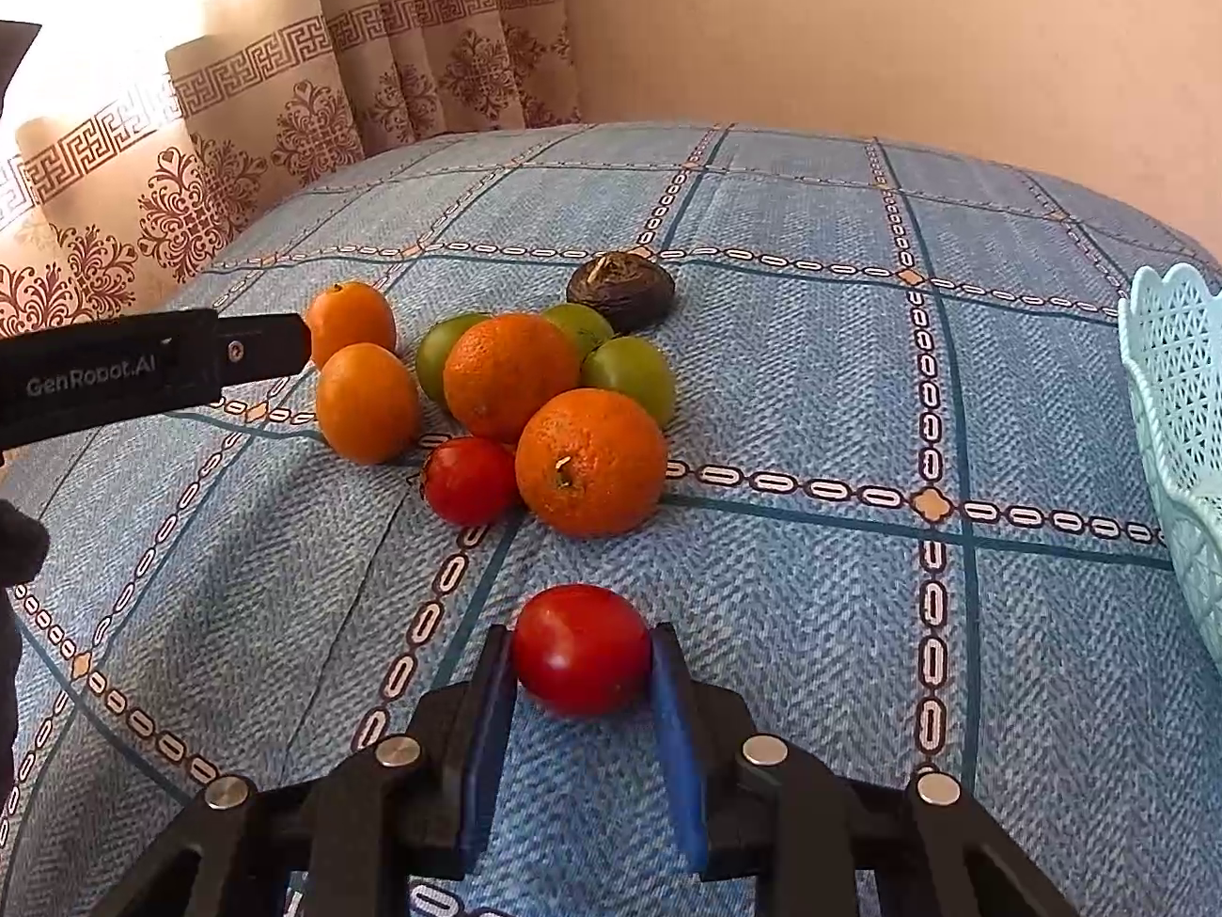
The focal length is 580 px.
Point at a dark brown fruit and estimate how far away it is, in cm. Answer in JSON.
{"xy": [625, 287], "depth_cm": 20.2}
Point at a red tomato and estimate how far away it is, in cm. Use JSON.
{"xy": [578, 639], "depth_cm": 10.8}
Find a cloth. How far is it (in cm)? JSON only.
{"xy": [902, 537], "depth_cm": 13.7}
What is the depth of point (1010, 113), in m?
0.642
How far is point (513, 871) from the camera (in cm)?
10.2
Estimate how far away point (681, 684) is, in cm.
9.4
